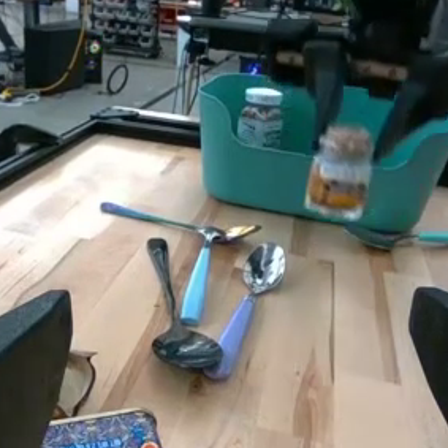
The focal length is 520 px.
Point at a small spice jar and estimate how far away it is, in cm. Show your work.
Pixel: (260, 122)
Opposite edges: (241, 114), (282, 120)
Apparent size = sqrt((282 - 241)^2 + (120 - 114)^2) = 41 px
True size: about 4.6 cm
Distance from the camera = focal length * true size / apparent size = 520 * 4.6 / 41 = 58.3 cm
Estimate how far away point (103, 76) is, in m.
4.790
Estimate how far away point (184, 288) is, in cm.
41.1
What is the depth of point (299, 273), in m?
0.450
